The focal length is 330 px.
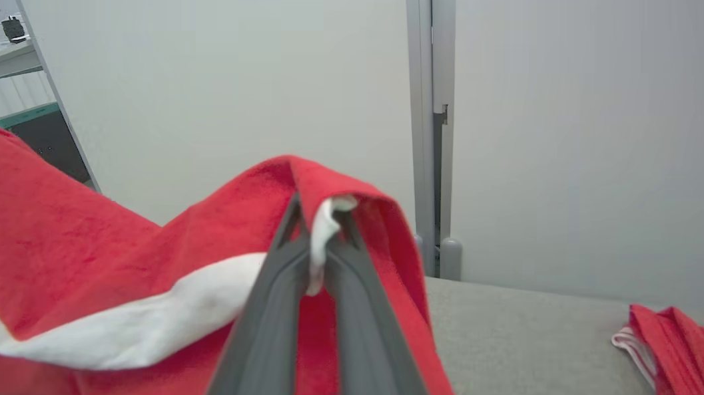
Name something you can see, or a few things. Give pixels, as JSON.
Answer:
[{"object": "fabric", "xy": [97, 264]}]

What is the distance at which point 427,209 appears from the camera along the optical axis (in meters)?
0.641

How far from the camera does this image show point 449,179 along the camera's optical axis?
59.6 cm

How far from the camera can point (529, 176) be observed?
54.9 cm

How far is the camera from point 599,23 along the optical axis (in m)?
0.428

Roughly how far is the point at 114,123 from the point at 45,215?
0.875 metres

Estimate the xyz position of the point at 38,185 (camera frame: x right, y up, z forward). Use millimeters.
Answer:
(-141, 5, 131)

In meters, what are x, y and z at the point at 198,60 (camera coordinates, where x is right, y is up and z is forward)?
(-0.319, 0.286, 0.637)

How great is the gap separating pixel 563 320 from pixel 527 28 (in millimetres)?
375

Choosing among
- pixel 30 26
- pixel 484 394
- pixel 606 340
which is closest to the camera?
pixel 484 394

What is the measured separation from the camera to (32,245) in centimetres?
12.1

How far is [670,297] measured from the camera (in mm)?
566

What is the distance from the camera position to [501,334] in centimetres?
31.0

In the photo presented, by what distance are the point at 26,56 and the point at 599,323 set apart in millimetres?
1530

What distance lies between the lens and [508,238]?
0.613 meters

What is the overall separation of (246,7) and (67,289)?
0.584 m

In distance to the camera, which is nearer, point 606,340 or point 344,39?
point 606,340

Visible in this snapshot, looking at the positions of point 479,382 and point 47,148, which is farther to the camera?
point 47,148
